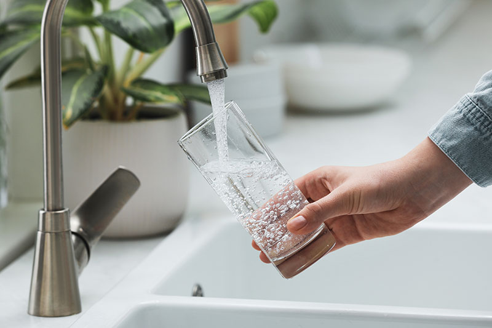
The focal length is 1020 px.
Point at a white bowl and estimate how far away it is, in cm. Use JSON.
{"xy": [337, 74], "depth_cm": 170.4}
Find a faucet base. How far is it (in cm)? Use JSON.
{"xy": [55, 272], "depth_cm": 81.5}
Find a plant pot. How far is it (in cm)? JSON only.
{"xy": [137, 157], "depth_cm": 103.2}
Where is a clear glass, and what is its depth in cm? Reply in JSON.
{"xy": [255, 190], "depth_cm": 78.5}
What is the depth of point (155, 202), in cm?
103.9
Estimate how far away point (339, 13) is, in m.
2.377
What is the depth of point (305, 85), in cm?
173.8
